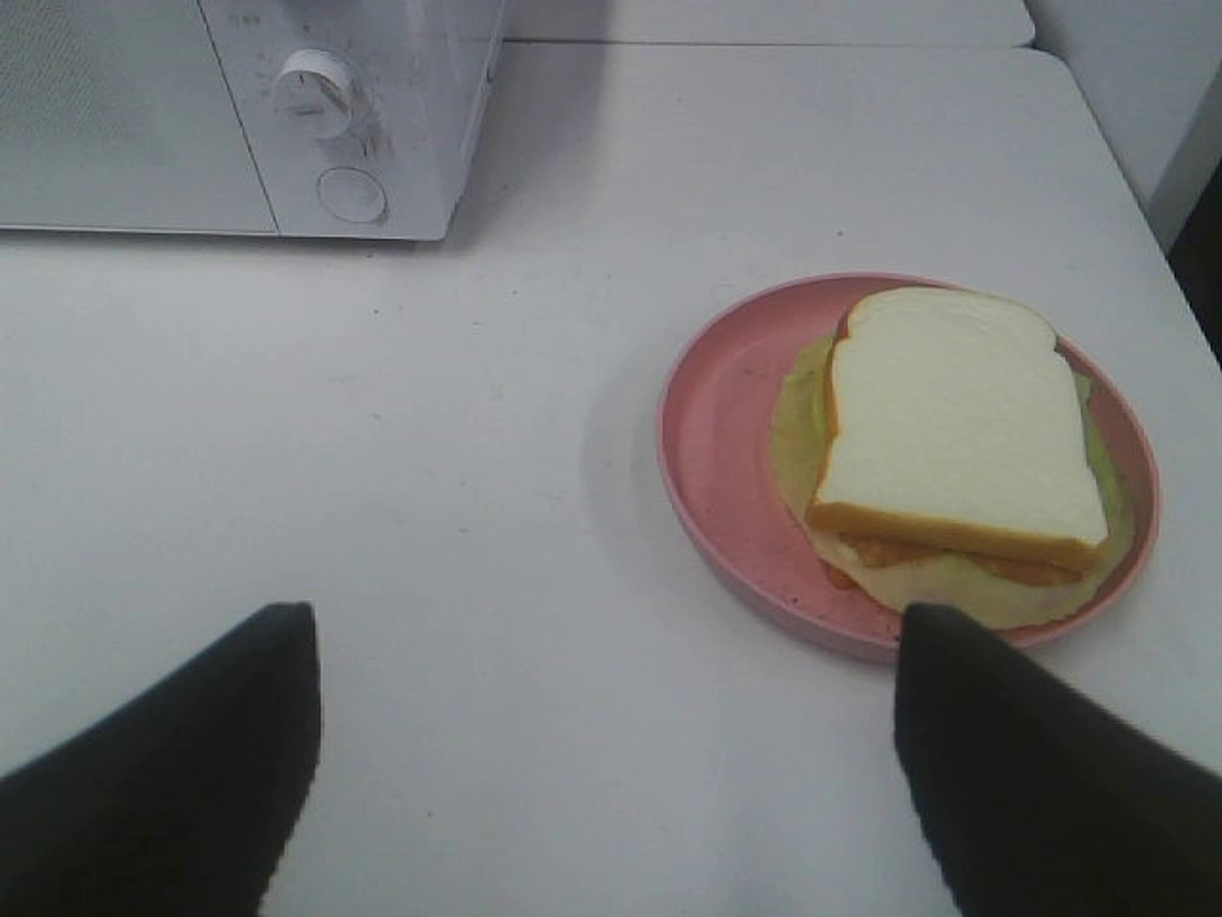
Q1. To get the sandwich onto the microwave at (159, 115), is the required image direction down or up?
A: down
B: up
A1. B: up

Q2. Compared to the sandwich, is the round button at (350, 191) down or up on screen?
A: down
B: up
A2. B: up

Q3. The round button narrower than 8cm?
A: No
B: Yes
A3. B: Yes

